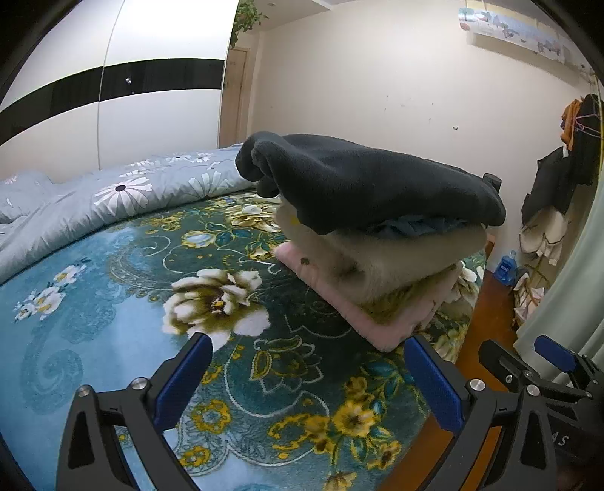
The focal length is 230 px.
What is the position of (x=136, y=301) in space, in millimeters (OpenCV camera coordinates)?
(-252, 51, 276)

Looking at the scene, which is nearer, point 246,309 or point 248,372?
point 248,372

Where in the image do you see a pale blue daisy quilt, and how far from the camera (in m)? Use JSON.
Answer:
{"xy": [113, 193], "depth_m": 0.453}

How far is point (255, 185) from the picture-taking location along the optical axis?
2.353 ft

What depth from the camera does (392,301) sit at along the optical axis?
23.4 centimetres

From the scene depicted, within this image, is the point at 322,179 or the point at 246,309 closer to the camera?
the point at 322,179

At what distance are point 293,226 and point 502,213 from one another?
13.39 inches

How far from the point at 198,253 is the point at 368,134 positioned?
6.725 feet

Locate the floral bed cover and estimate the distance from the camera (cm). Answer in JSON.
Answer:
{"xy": [113, 264], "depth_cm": 33.5}

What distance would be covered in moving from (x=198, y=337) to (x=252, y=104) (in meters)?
3.711

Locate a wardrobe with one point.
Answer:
(113, 94)

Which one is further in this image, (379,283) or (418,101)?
(418,101)

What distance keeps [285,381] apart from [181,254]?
30.3 cm

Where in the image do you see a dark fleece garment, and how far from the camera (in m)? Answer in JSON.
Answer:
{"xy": [369, 181], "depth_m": 0.163}

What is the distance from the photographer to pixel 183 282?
0.325 m

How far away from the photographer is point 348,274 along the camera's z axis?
21.8cm

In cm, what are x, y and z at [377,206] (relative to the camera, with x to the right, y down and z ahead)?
(5.6, -4.7, 17.1)

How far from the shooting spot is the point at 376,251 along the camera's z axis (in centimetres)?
19.3

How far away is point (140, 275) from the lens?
324 mm

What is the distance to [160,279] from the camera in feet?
1.060

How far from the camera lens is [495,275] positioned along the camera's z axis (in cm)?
135.0
